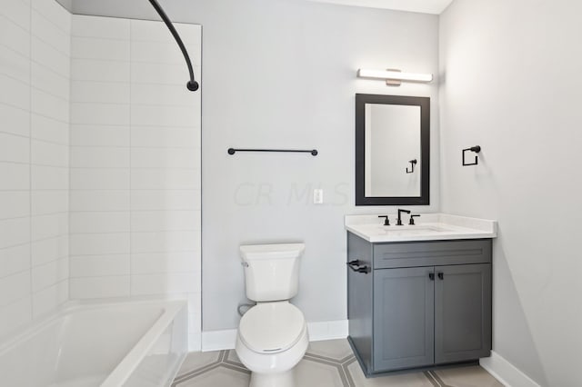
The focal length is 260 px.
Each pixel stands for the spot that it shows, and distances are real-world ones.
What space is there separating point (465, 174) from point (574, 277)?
0.86 meters

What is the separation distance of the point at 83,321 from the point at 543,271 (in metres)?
2.67

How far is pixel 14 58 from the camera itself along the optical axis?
139cm

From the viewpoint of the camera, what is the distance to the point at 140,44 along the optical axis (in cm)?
183

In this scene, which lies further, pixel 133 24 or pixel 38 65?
pixel 133 24

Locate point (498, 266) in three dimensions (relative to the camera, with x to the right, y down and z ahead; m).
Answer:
(1.31, 0.46, 1.64)

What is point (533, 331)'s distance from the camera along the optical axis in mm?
1416

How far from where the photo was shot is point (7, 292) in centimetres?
136

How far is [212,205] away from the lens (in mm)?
1914

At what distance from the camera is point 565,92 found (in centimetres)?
126

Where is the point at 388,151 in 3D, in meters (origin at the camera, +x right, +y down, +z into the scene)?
(0.78, -0.34, 2.09)

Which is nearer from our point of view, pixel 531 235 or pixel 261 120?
pixel 531 235

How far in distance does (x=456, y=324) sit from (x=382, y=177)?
1092 millimetres

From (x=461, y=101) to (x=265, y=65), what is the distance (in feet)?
4.83

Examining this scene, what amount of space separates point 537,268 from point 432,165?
1.00m

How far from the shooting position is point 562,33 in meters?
1.27

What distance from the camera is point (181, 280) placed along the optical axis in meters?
1.88

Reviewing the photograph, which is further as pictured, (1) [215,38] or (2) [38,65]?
(1) [215,38]

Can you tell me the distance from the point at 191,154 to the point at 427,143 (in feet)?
6.10

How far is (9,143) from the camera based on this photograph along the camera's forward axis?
4.48 feet

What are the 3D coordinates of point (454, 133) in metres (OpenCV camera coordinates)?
(1.25, -0.46, 2.01)
